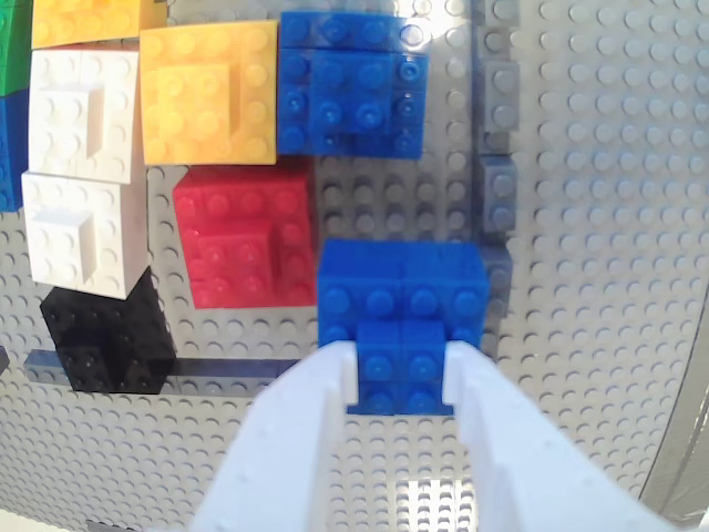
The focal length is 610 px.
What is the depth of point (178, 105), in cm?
11.4
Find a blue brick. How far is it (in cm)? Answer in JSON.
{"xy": [397, 288], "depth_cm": 11.9}
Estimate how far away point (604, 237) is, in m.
0.165
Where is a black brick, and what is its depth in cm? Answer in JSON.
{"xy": [105, 326], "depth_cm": 14.7}
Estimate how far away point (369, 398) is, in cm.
11.8
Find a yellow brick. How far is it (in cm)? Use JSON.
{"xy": [208, 91], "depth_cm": 11.2}
